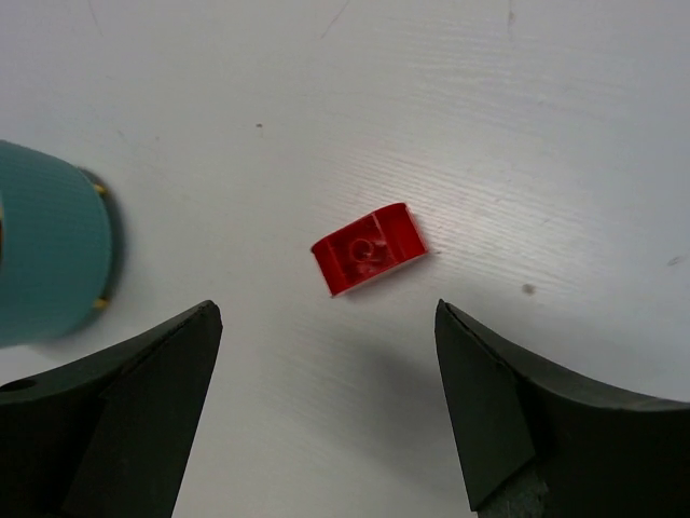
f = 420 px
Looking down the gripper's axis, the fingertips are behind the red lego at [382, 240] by 7cm.
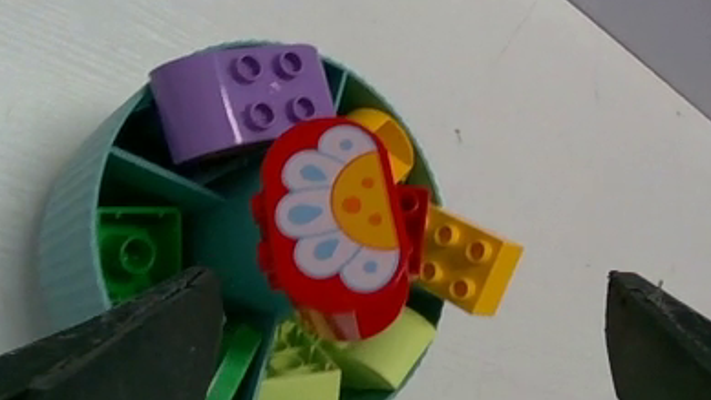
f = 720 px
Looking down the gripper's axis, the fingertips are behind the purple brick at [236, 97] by 9cm.
